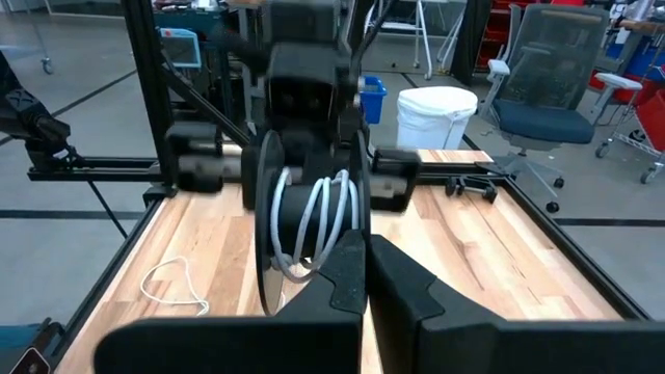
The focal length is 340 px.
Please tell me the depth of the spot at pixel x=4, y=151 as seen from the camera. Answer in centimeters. 223.0 cm
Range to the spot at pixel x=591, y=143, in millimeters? 2909 mm
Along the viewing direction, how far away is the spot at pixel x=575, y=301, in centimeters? 48.8 cm
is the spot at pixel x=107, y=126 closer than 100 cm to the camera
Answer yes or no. no
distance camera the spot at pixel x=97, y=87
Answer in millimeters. 3262 mm
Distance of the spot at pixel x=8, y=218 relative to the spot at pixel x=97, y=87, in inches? 81.0 in
